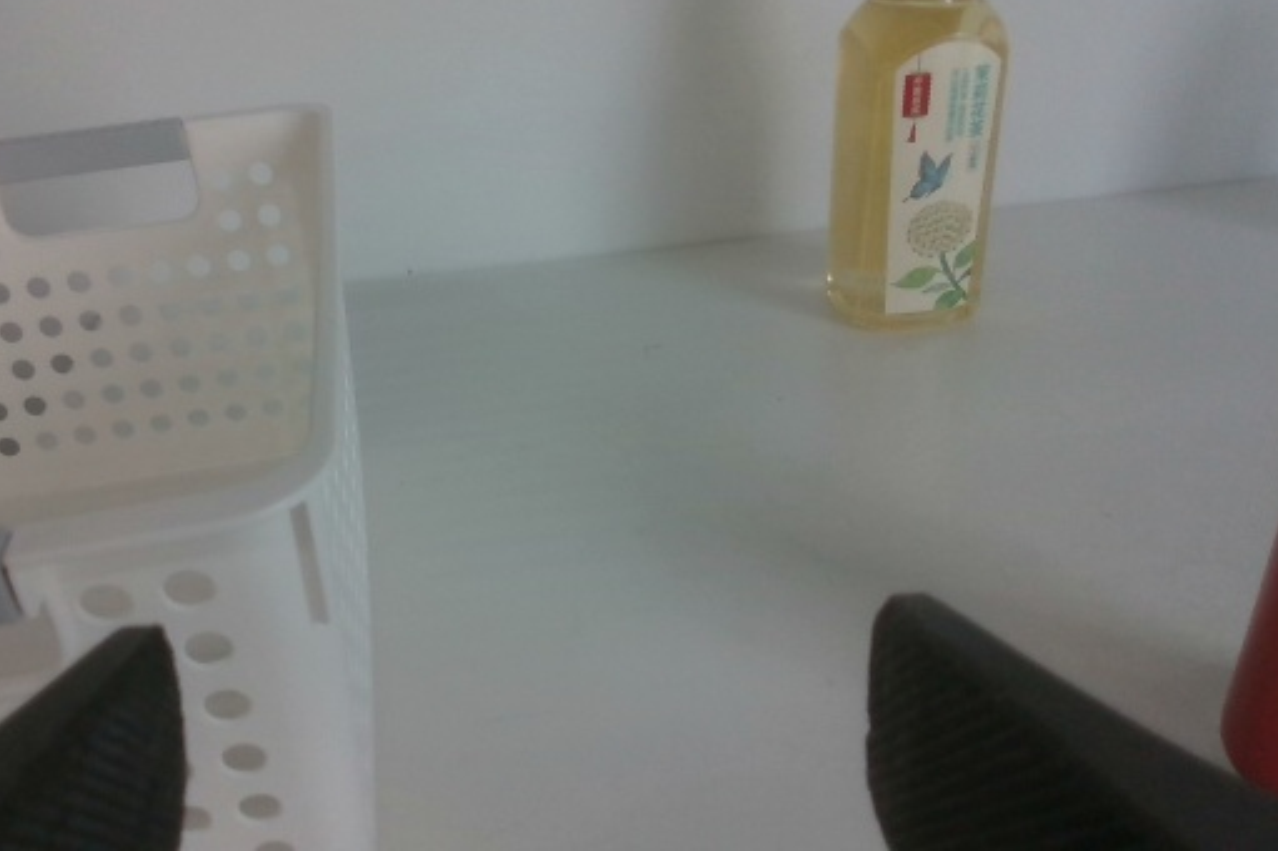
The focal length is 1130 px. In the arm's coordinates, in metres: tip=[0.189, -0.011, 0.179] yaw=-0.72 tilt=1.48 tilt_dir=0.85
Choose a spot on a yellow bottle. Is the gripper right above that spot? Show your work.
Yellow bottle: at (924, 161)
Going straight down, the gripper lands: below the image
Gap right in the image ≈ 0.166 m
Gap up in the image ≈ 0.360 m
Image right, in the arm's axes = (cos(yaw), sin(yaw)) = (cos(-0.72), sin(-0.72)) = (0.752, -0.659)
Image up, in the arm's axes = (-sin(yaw), cos(yaw)) = (0.659, 0.752)
Move = gap right × image right + gap up × image up = 0.166 × (0.752, -0.659) + 0.360 × (0.659, 0.752) = (0.362, 0.161) m
Goal = tip + move = (0.189, -0.011) + (0.362, 0.161) = (0.551, 0.150) m
Length of the move = √(0.362² + 0.161²) = 0.396 m
Lined up (within 0.02 m)? 0.396 ≥ 0.02, so no
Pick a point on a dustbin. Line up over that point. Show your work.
Dustbin: at (78, 376)
Going straight down, the gripper lands: below the image
Gap right in the image ≈ -0.180 m
Gap up in the image ≈ 0.322 m
Image right, in the arm's axes = (cos(yaw), sin(yaw)) = (cos(-0.72), sin(-0.72)) = (0.752, -0.659)
Image up, in the arm's axes = (-sin(yaw), cos(yaw)) = (0.659, 0.752)
Move = gap right × image right + gap up × image up = -0.180 × (0.752, -0.659) + 0.322 × (0.659, 0.752) = (0.077, 0.361) m
Goal = tip + move = (0.189, -0.011) + (0.077, 0.361) = (0.266, 0.350) m
Length of the move = √(0.077² + 0.361²) = 0.369 m
Already lined up (within 0.02 m)? 0.369 ≥ 0.02, so no
